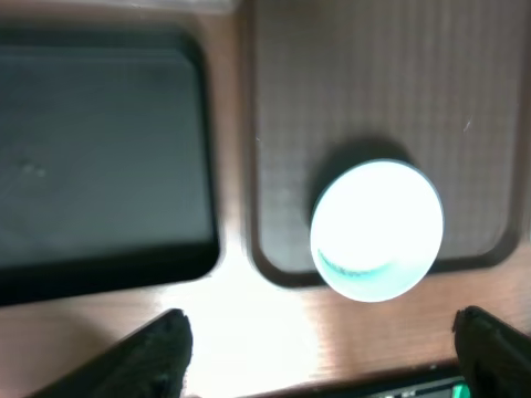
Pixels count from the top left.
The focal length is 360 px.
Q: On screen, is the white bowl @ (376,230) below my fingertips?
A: no
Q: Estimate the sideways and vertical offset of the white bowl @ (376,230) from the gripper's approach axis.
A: right: 0.054m, down: 0.106m
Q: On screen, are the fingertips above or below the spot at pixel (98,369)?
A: above
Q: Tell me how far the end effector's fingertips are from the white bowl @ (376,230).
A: 0.254m
